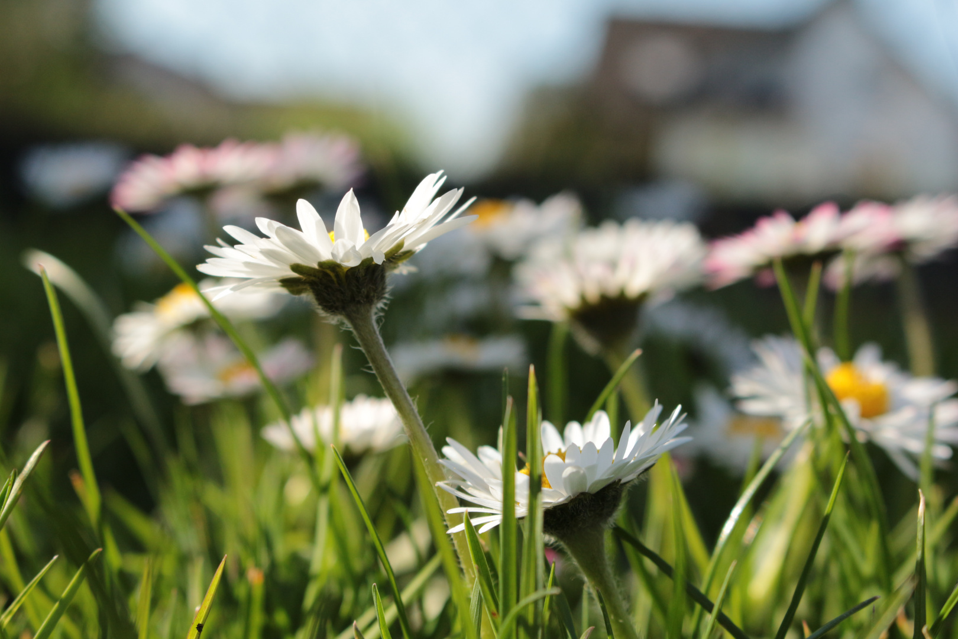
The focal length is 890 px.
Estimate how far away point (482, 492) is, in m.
0.067
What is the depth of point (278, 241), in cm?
6.7
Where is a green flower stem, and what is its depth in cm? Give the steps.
Location: (409, 420)
Opposite edges: (358, 309), (474, 577)
Apparent span = sqrt((474 - 358)^2 + (577 - 309)^2) = 292 px
True span ≈ 2.2 cm
Distance = focal length * true span / apparent span = 890 * 2.2 / 292 = 6.7 cm
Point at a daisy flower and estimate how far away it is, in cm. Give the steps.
Location: (336, 249)
Opposite edges: (200, 270), (472, 218)
Apparent span = sqrt((472 - 200)^2 + (270 - 218)^2) = 277 px
True span ≈ 2.1 cm
Distance = focal length * true span / apparent span = 890 * 2.1 / 277 = 6.7 cm
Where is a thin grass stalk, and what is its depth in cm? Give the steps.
Location: (845, 422)
Opposite edges: (776, 258), (891, 586)
Apparent span = sqrt((891 - 776)^2 + (586 - 258)^2) = 348 px
True span ≈ 3.2 cm
Distance = focal length * true span / apparent span = 890 * 3.2 / 348 = 8.2 cm
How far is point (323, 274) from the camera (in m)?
0.071
